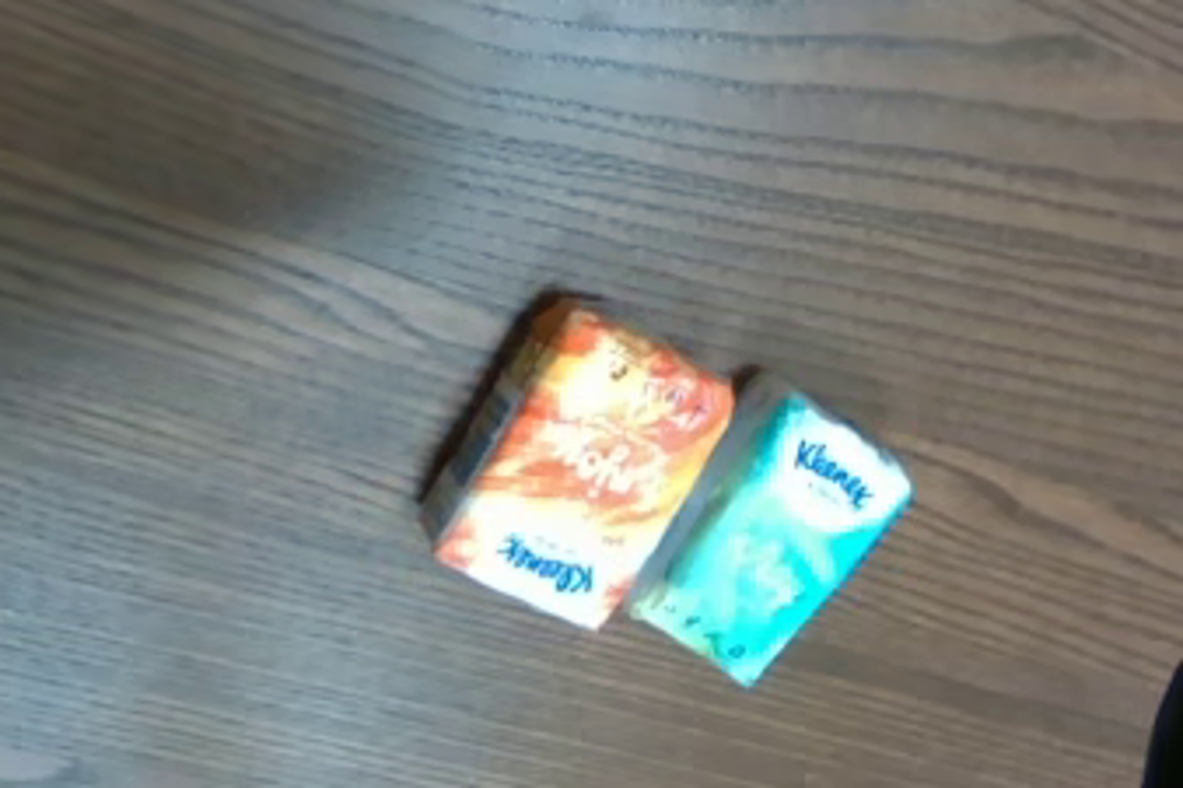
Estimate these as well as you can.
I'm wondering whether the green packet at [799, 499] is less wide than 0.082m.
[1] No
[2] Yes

2

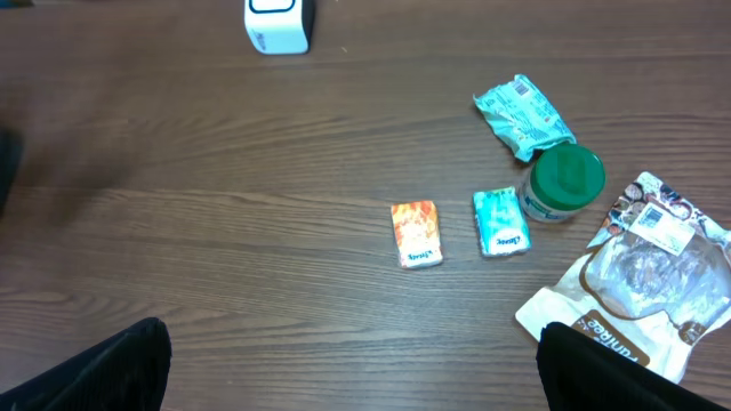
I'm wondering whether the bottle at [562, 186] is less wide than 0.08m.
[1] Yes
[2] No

1

